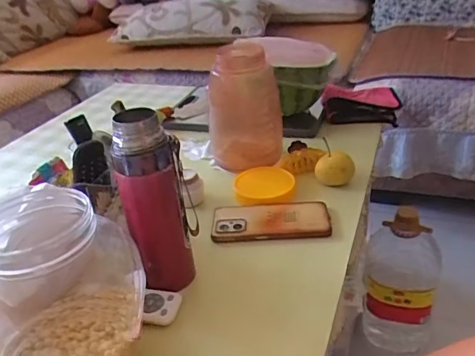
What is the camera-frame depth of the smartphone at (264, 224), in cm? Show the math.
Edge pixels: (211, 226), (331, 219)
Actual span parallel to the image plane: about 16.7 cm
Span in pixels = sqrt((331 - 211)^2 + (226 - 219)^2) = 120 px
Focal length: about 440 px
Distance from the camera = focal length * actual span / span in pixels = 440 * 16.7 / 120 = 61.2 cm
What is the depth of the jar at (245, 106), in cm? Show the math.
Edge pixels: (242, 40), (248, 169)
Actual span parallel to the image plane: about 21.2 cm
Span in pixels = sqrt((248 - 242)^2 + (169 - 40)^2) = 129 px
Distance from the camera = focal length * actual span / span in pixels = 440 * 21.2 / 129 = 72.3 cm
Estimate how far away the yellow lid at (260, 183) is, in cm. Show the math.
Edge pixels: (233, 187), (295, 183)
Actual span parallel to the image plane: about 9.6 cm
Span in pixels = sqrt((295 - 233)^2 + (187 - 183)^2) = 62 px
Distance from the camera = focal length * actual span / span in pixels = 440 * 9.6 / 62 = 68.1 cm
